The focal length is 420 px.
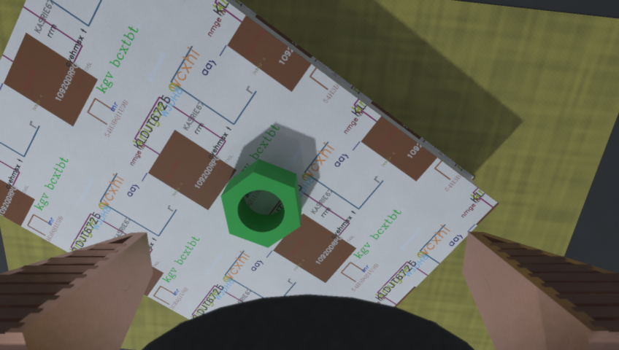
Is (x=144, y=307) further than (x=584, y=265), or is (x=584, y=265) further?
(x=144, y=307)

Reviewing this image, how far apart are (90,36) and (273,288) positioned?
14.4 centimetres

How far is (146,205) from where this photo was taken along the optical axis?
20.3 cm

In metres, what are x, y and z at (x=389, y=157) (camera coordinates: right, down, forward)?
(0.036, -0.008, 0.191)

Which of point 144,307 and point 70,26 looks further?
point 144,307

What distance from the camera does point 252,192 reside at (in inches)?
7.85

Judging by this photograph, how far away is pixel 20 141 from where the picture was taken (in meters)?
0.192

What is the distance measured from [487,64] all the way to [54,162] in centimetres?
21.2

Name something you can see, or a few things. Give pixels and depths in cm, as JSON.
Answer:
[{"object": "nut", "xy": [256, 222], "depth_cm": 19.5}, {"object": "book", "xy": [191, 122], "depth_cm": 18.7}]

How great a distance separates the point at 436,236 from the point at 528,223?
71 millimetres

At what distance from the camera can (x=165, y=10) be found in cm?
17.0

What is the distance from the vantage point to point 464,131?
221mm

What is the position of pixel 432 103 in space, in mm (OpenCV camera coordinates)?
(63, -37, 215)

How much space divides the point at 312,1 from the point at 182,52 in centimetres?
6.7

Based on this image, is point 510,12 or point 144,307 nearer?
point 510,12

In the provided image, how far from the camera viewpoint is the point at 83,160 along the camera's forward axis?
19.5cm

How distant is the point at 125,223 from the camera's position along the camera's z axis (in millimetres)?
207

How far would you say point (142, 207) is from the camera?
20.4 cm
